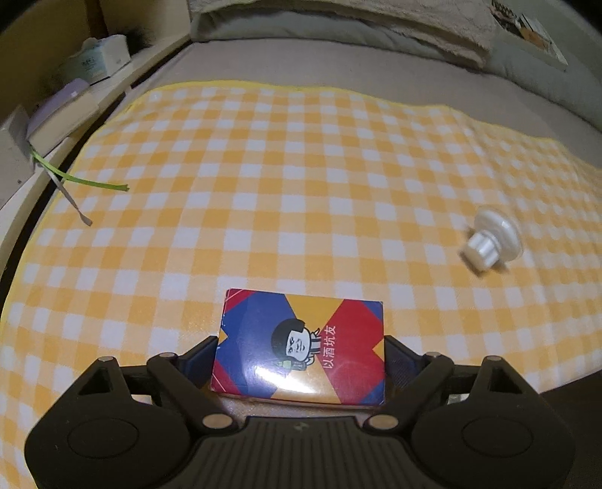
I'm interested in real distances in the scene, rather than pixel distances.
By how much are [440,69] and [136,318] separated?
0.718 meters

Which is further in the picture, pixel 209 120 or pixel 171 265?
pixel 209 120

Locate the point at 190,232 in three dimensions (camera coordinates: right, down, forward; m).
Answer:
(-0.083, -0.031, 0.200)

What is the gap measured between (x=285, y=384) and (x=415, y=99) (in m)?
0.441

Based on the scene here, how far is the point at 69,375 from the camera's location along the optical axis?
13.4cm

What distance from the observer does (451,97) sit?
37.2 cm

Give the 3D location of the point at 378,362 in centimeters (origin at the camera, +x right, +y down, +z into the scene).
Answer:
(3.9, 4.4, 13.0)

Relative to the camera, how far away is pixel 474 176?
26.4cm

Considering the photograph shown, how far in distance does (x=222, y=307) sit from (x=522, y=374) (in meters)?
0.235

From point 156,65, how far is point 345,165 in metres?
0.464

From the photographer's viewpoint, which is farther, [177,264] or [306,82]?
[306,82]

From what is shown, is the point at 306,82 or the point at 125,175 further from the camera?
the point at 306,82

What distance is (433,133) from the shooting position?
0.302 m

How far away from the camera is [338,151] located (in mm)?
263

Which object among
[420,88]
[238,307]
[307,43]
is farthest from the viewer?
[307,43]

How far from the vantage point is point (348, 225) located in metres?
0.217

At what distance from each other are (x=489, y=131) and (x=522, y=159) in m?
0.070

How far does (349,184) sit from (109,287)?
0.216 metres

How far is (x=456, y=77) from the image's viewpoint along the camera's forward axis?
0.439 meters

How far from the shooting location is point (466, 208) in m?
0.242

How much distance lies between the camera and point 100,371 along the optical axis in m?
0.077

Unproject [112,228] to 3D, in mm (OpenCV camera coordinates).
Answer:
(-158, -39, 196)

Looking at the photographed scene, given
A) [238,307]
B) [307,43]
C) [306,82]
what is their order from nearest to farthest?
[238,307]
[306,82]
[307,43]
